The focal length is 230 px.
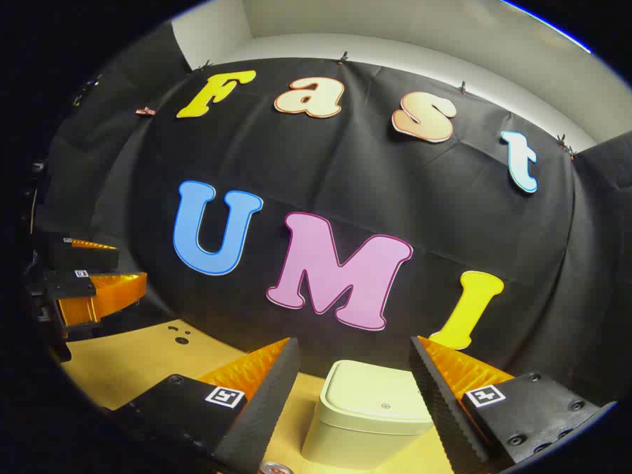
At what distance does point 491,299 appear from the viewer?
514mm

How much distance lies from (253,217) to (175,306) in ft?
1.882

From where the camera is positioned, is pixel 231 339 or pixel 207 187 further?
pixel 231 339

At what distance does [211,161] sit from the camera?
63.4 centimetres

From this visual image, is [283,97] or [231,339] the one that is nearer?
[283,97]

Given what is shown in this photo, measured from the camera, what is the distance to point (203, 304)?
70.2 centimetres

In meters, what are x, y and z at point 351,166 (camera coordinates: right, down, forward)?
(0.093, -0.220, 0.595)

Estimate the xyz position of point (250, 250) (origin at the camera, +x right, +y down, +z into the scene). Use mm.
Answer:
(-187, 43, 629)

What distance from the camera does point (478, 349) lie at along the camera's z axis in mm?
520

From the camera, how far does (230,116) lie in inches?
24.64

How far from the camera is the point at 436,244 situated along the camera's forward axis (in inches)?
21.66

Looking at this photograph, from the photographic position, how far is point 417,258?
0.556 meters

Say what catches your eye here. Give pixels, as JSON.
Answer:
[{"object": "wooden table", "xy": [128, 365]}, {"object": "pale desktop bin", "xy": [367, 414]}]

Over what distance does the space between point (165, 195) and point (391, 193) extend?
0.720m

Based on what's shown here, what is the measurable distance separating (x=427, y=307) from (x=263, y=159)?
2.202ft

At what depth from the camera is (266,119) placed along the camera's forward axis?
2.048 feet

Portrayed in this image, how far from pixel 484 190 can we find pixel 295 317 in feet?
2.370

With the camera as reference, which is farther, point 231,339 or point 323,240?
point 231,339
